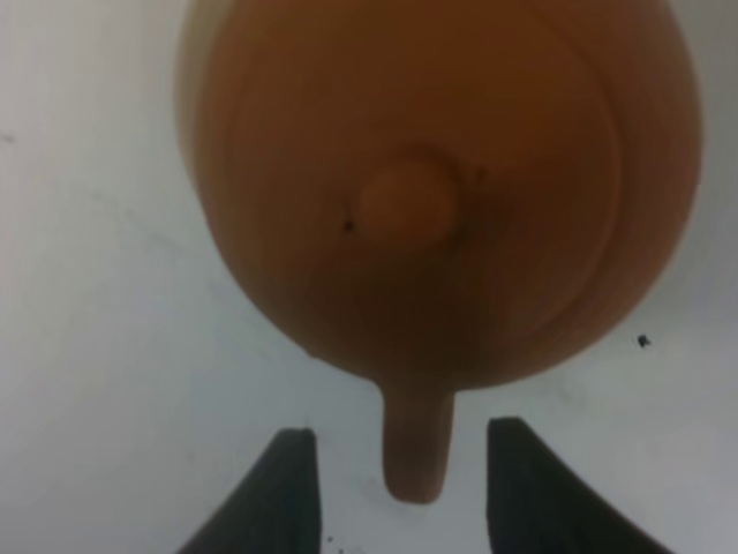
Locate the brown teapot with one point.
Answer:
[461, 267]

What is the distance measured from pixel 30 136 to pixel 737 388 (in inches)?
7.22

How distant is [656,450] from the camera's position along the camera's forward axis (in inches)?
7.21

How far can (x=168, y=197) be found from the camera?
0.171m

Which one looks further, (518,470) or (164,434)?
(164,434)

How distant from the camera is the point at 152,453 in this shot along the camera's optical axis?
200 mm

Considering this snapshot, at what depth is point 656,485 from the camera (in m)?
0.186

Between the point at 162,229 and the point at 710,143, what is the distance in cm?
12.9

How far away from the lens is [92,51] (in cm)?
16.0

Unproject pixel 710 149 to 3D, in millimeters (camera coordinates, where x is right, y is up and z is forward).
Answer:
(75, 29, 153)

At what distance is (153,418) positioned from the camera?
0.196 m

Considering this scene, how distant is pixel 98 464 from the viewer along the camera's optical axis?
0.669 ft

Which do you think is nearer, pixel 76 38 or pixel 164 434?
pixel 76 38

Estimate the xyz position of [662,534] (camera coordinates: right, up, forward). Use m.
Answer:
(0.080, -0.069, 0.191)

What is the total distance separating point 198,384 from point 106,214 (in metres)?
0.051

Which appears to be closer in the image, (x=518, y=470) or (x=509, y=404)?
(x=518, y=470)

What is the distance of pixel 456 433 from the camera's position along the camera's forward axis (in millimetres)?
188

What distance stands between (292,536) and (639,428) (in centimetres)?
11.9
